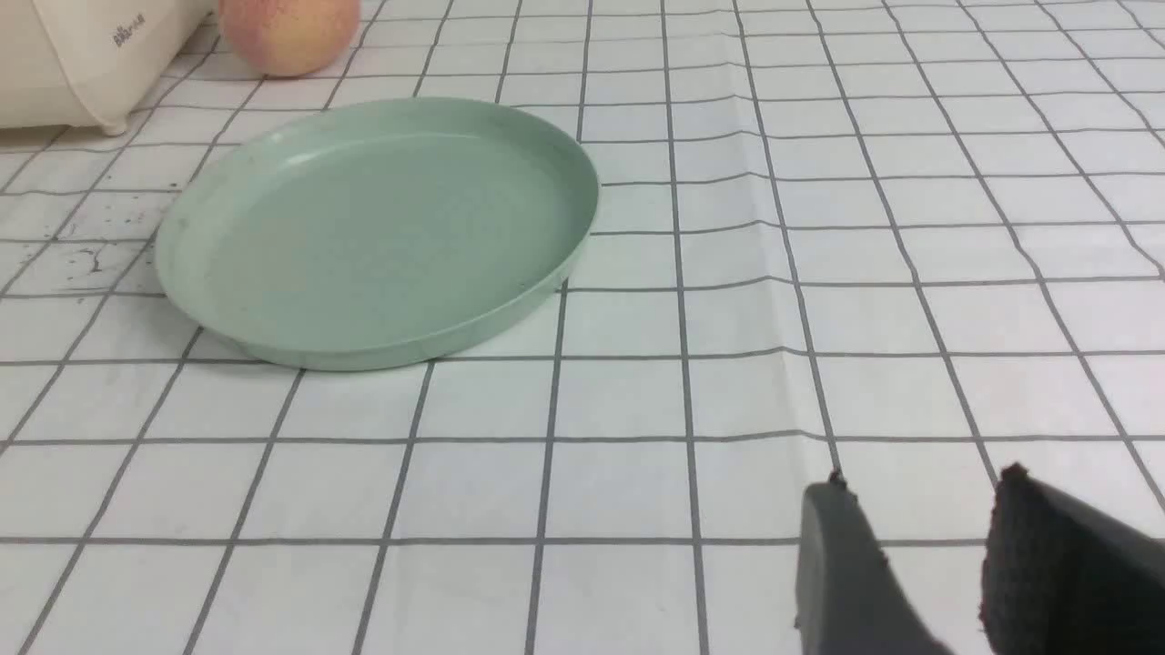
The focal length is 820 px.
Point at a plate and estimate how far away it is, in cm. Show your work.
Location: (369, 239)
Opposite edges: (161, 282), (599, 187)
Span in pixels = sqrt((599 - 161)**2 + (282 - 187)**2) = 448 px
Actual span ~ 18.4 cm
Distance = focal length * actual span / span in pixels = 820 * 18.4 / 448 = 33.7 cm
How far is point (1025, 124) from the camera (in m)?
0.41
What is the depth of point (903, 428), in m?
0.28
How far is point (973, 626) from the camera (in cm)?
22.8
